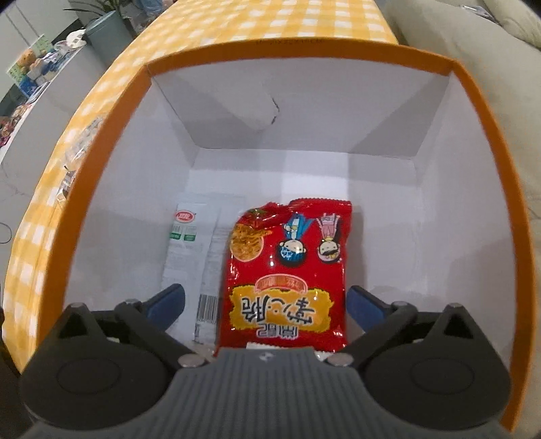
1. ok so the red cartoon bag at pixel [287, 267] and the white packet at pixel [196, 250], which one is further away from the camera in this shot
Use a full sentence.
Comparing the white packet at pixel [196, 250] and the red cartoon bag at pixel [287, 267], the more distant object is the white packet.
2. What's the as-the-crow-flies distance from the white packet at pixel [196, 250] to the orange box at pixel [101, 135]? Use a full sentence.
A straight line from the white packet at pixel [196, 250] to the orange box at pixel [101, 135] would be 113 millimetres long.
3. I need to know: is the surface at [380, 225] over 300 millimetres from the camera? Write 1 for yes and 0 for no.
0
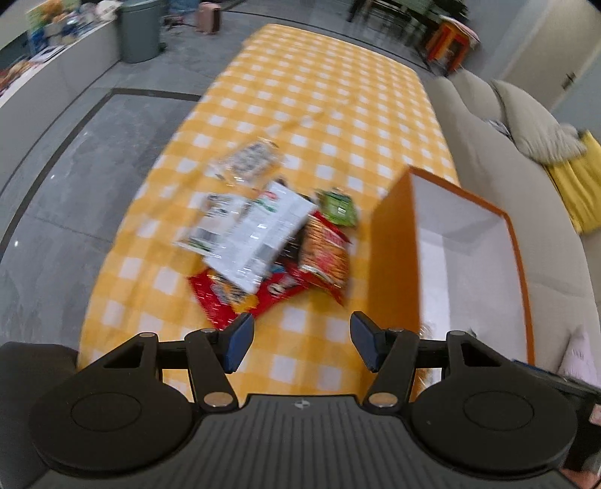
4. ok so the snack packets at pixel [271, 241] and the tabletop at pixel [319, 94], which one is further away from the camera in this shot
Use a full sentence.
Comparing the tabletop at pixel [319, 94] and the snack packets at pixel [271, 241], the more distant object is the tabletop.
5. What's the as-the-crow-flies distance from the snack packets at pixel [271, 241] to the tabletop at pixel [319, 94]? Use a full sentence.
A straight line from the snack packets at pixel [271, 241] to the tabletop at pixel [319, 94] would be 435 millimetres long.
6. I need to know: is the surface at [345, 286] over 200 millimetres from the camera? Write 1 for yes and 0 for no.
1
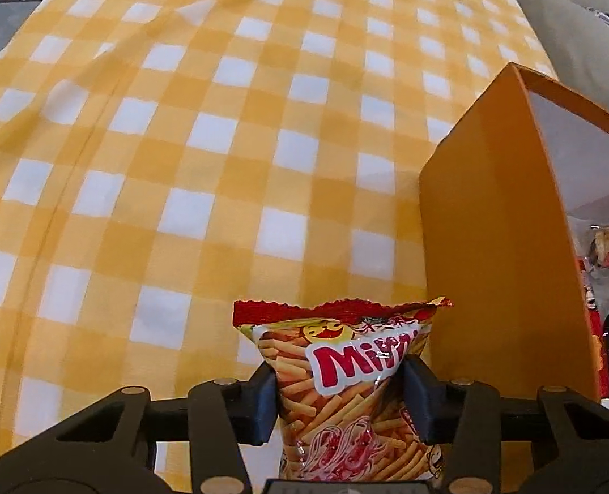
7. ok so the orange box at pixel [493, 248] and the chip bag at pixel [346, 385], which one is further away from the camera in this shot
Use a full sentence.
Comparing the chip bag at pixel [346, 385] and the orange box at pixel [493, 248], the more distant object is the orange box.
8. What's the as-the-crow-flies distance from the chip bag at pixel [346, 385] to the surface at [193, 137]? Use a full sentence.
A straight line from the chip bag at pixel [346, 385] to the surface at [193, 137] would be 190 millimetres long.
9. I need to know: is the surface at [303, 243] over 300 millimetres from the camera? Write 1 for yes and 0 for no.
0
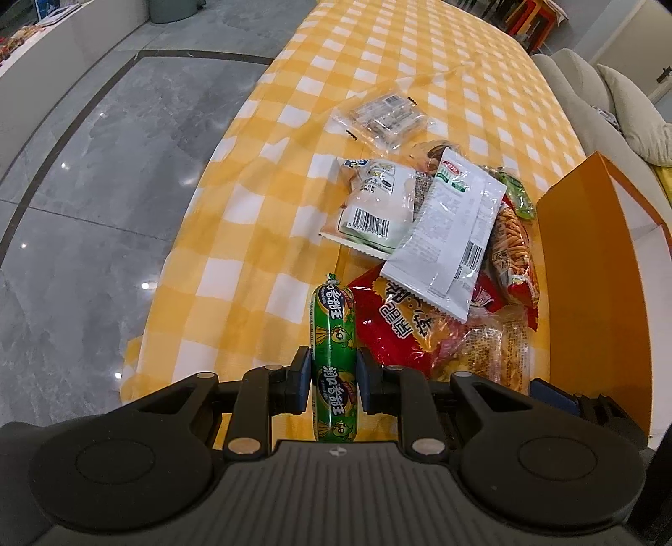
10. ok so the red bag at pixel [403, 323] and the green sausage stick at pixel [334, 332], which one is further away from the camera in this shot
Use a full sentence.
Comparing the green sausage stick at pixel [334, 332] and the red bag at pixel [403, 323], the more distant object is the red bag.
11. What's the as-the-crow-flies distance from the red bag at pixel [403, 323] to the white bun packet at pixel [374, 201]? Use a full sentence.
A straight line from the red bag at pixel [403, 323] to the white bun packet at pixel [374, 201] would be 84 millimetres long.
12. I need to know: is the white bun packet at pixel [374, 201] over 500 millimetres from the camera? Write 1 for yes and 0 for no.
0
